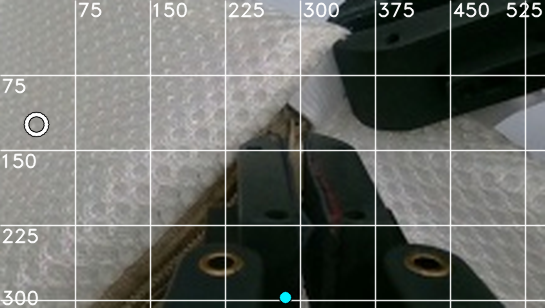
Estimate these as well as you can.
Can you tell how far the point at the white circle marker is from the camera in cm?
15.9 centimetres

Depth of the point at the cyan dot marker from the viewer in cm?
7.8 centimetres

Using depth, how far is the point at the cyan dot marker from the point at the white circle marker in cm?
11.4 centimetres

